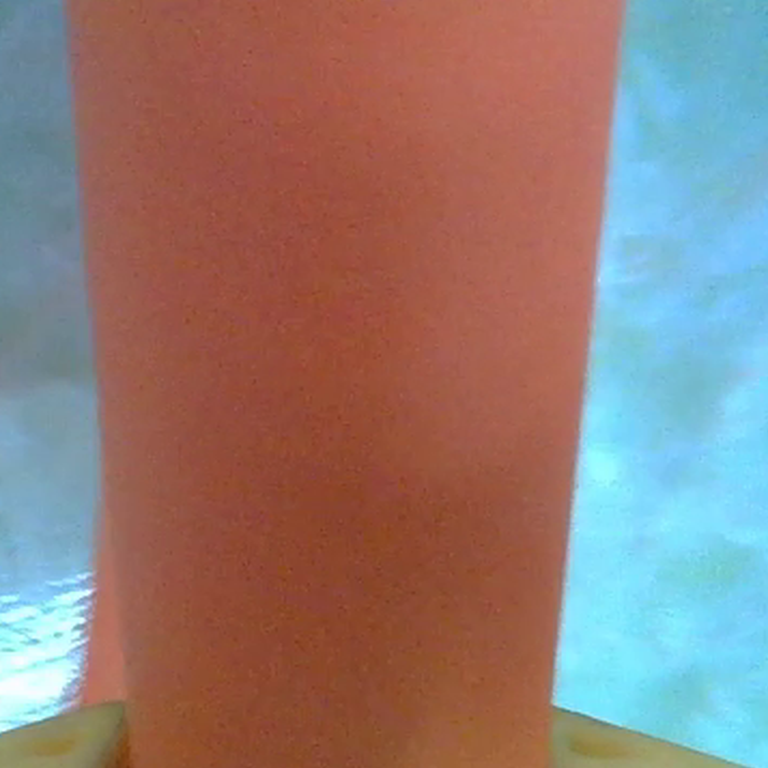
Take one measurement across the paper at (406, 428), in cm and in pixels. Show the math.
Physical size ≈ 3.4 cm
Endpoints: (104, 428), (577, 428)
Apparent size = 577 − 104 = 473 px
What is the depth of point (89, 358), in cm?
13.8
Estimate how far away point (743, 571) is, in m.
0.188
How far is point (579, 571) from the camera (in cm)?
17.7
